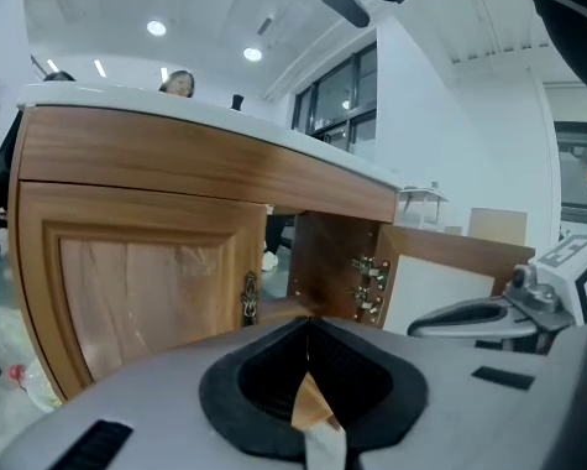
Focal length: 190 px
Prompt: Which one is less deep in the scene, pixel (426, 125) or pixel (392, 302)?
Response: Pixel (392, 302)

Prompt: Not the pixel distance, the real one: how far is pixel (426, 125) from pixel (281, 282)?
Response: 278.7 centimetres

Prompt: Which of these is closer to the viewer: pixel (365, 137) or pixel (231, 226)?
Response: Pixel (231, 226)

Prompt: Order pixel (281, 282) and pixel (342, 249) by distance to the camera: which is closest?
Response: Pixel (342, 249)

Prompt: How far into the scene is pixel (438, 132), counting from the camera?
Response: 185.4 centimetres

